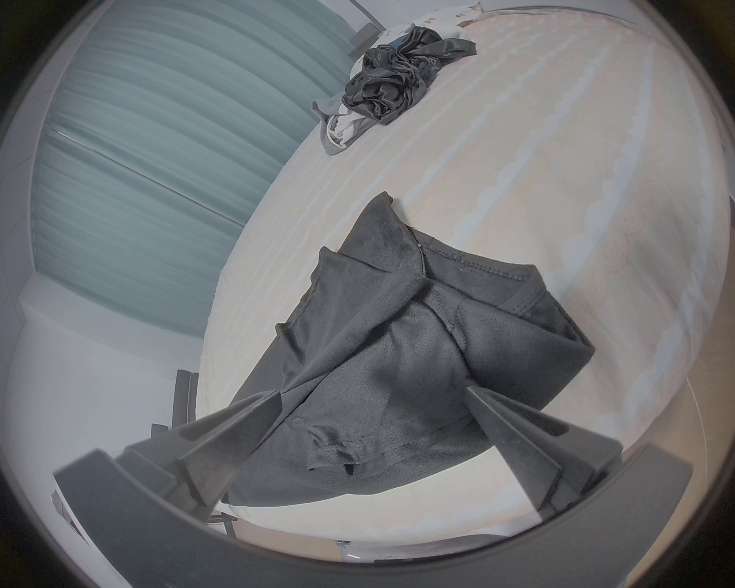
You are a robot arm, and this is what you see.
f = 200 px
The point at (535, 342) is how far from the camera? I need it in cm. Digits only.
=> 7.7
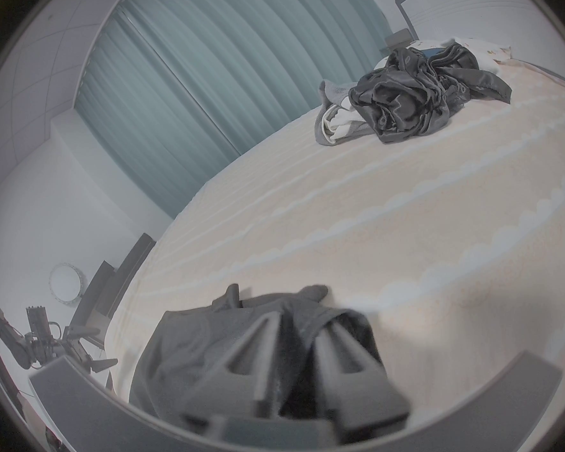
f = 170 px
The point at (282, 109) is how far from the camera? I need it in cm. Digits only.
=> 123.1
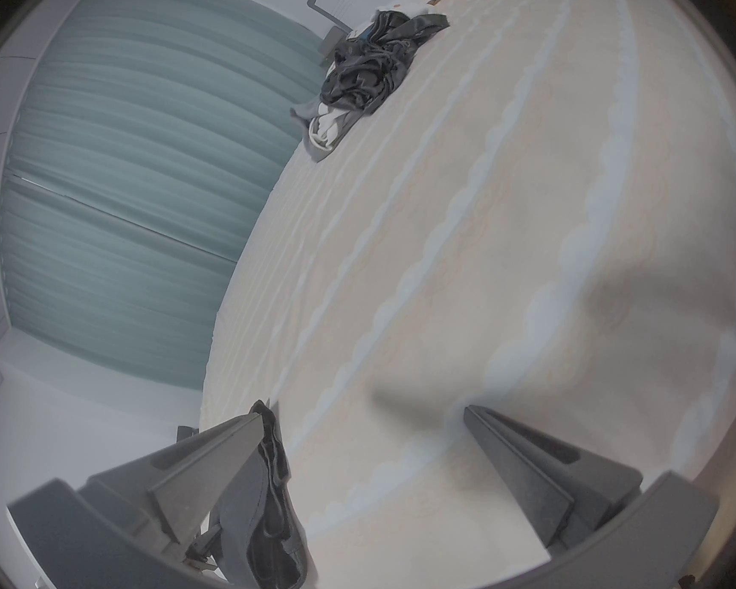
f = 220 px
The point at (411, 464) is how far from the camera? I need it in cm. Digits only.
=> 9.1
